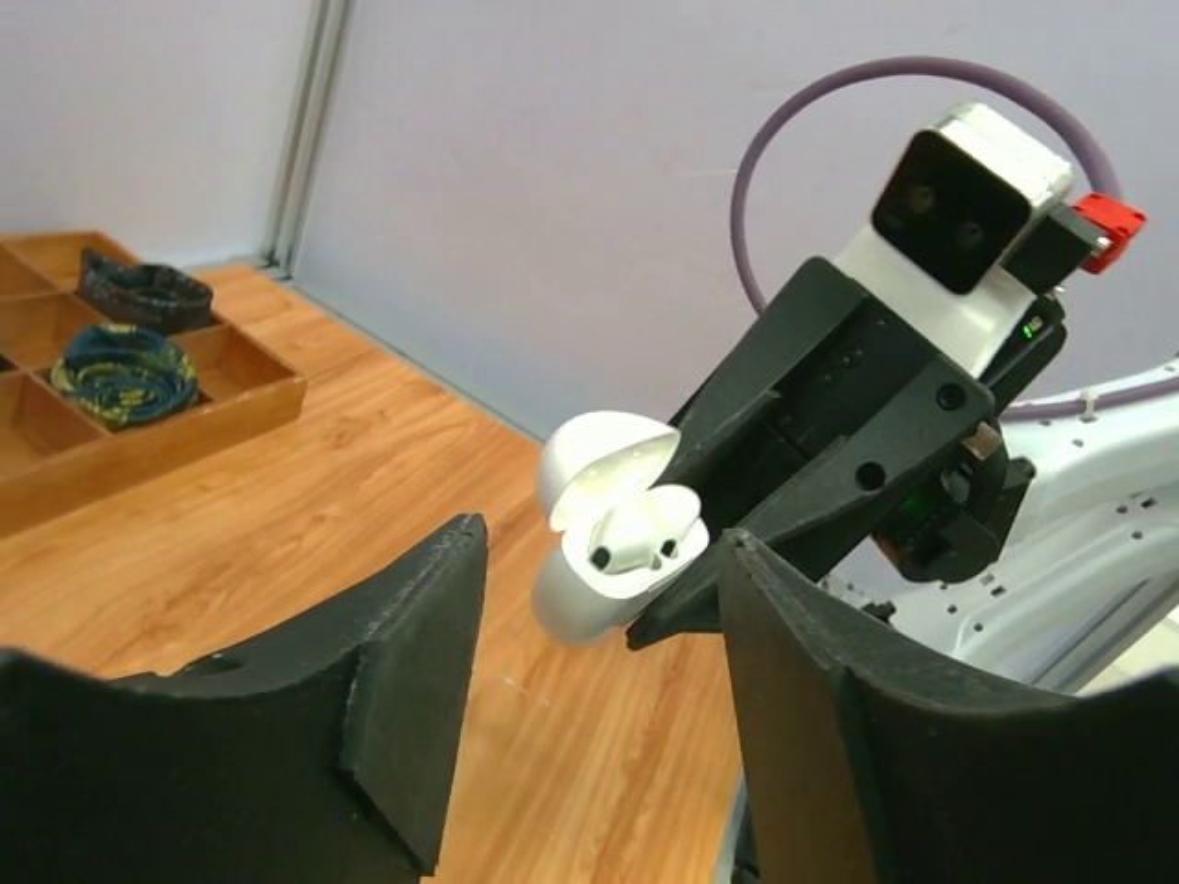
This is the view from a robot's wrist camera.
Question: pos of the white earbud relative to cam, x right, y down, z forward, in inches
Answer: 0.4, 0.7, 6.0

